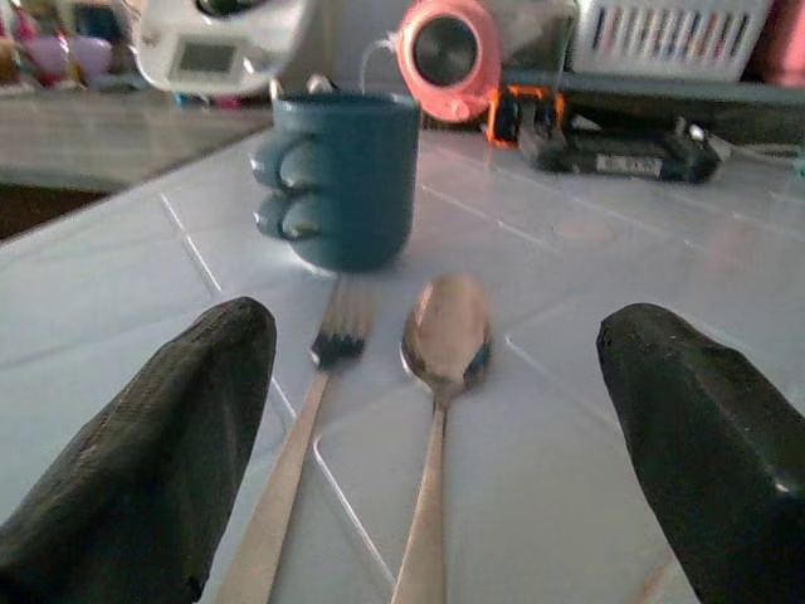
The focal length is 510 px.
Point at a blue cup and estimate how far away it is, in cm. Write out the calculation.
Position in the image: (336, 160)
Endpoints: (254, 175), (414, 187)
Size in pixels = √((414 − 254)² + (187 − 175)²) = 160 px
Actual size ≈ 8.3 cm
Distance = focal length × actual size ÷ size in pixels = 510 × 8.3 ÷ 160 = 26.5 cm
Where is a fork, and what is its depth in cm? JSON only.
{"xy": [345, 327], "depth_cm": 23.9}
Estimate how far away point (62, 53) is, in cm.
90.6
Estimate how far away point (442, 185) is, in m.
0.47
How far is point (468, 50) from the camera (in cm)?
63.6
